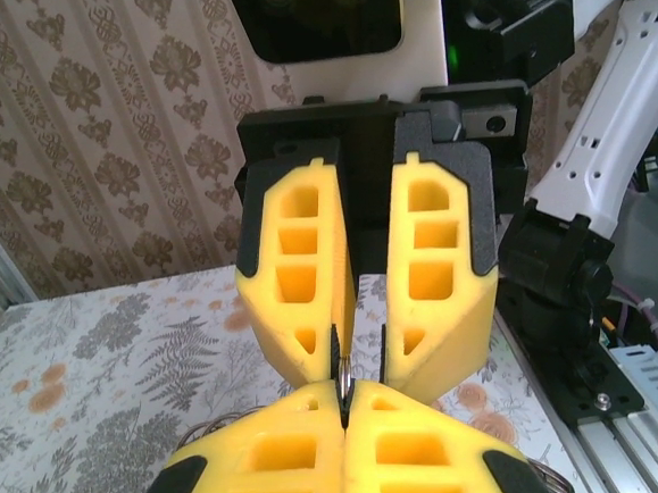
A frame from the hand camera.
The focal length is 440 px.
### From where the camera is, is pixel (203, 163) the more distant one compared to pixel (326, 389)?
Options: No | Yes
Yes

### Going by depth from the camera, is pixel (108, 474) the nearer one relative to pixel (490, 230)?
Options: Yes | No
No

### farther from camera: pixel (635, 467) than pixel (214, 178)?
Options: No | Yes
No

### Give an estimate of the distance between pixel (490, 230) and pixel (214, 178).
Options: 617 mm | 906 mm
617 mm

